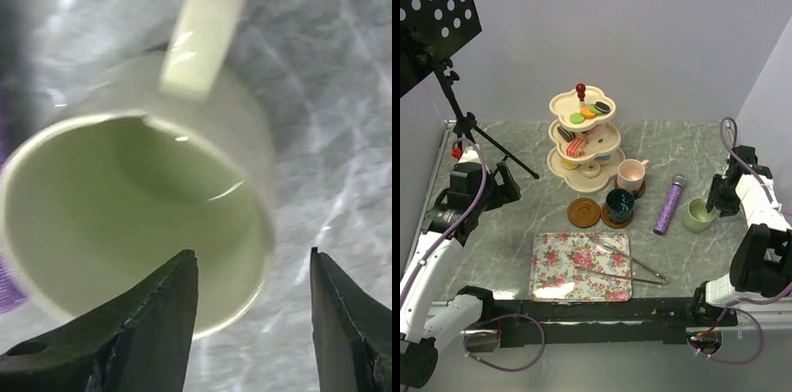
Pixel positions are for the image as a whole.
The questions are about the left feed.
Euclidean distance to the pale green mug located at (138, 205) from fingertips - 3.8 in.
